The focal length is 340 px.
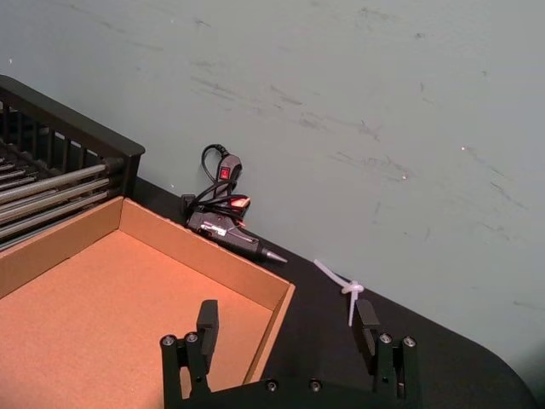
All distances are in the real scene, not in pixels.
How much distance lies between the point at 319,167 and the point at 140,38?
0.886ft

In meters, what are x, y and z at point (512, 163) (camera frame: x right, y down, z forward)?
(0.236, -0.046, 0.330)

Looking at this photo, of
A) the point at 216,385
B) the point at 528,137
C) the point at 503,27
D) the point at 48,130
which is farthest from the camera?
the point at 48,130

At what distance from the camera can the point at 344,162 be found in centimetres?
37.9

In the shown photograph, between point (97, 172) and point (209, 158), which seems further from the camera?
point (209, 158)

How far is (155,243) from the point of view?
353mm

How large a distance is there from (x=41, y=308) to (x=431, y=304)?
407 millimetres

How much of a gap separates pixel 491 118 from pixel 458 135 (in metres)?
0.031

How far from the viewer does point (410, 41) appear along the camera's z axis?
1.044 feet

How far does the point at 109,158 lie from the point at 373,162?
0.891ft

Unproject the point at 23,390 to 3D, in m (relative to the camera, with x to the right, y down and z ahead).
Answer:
(-0.154, 0.111, 0.205)

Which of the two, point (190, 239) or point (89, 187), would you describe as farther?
point (190, 239)

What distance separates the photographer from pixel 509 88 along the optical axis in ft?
1.011

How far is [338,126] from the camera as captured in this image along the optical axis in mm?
367

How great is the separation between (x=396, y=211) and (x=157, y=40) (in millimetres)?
347

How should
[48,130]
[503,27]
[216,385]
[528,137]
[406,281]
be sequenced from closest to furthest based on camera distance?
[216,385] < [503,27] < [528,137] < [48,130] < [406,281]

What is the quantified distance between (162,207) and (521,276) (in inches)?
16.97

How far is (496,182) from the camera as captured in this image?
0.341m

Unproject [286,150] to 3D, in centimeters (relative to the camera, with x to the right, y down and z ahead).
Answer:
(1.4, -6.9, 39.4)

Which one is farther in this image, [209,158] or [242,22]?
[209,158]

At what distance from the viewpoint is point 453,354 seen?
38.0 centimetres

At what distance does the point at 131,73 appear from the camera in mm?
426

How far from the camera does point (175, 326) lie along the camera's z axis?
282 mm
